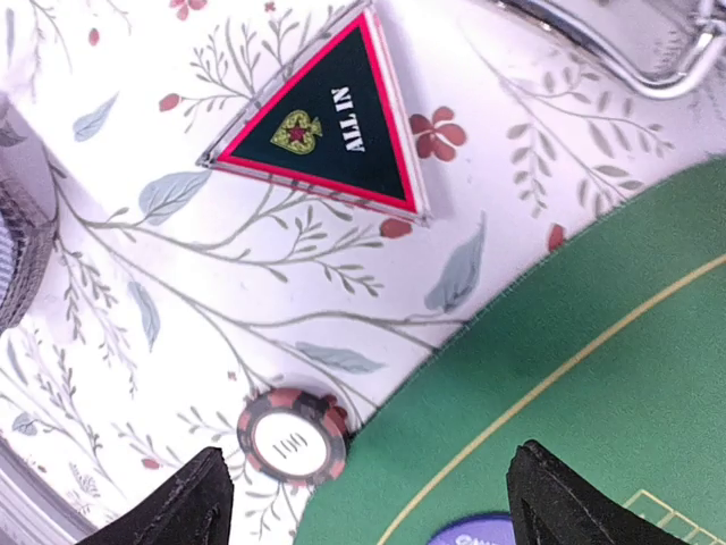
Need to know if the spot at pixel (483, 84) is further from the camera than the spot at pixel (92, 395).

no

Need to know if the spot at pixel (158, 437) is further from the camera than the spot at pixel (118, 23).

yes

Checking: how far is the spot at pixel (483, 84) from the spot at pixel (592, 411)? (Unit: mm) A rough figure will do. Use a full sentence.

Measured point to point, the spot at pixel (483, 84) and the spot at pixel (592, 411) are 117 millimetres apart.

How far away does the spot at pixel (592, 411) sit from the point where this was shot? (Unit: mm) A rough figure will do. Use a full sentence.

The spot at pixel (592, 411) appears at a camera distance of 118 millimetres.

Is the spot at pixel (462, 217) in excess of 54 millimetres from the lens?

yes

the depth at the spot at pixel (648, 424)? (Unit: mm) A rough figure will do. Use a full sentence.

Looking through the camera, the spot at pixel (648, 424) is about 118 millimetres away.

How far does the spot at pixel (648, 424) sit from the spot at pixel (118, 23)? (Unit: mm) A rough figure will do. Use a full sentence.

The estimated distance from the spot at pixel (648, 424) to the spot at pixel (118, 23) is 252 millimetres.

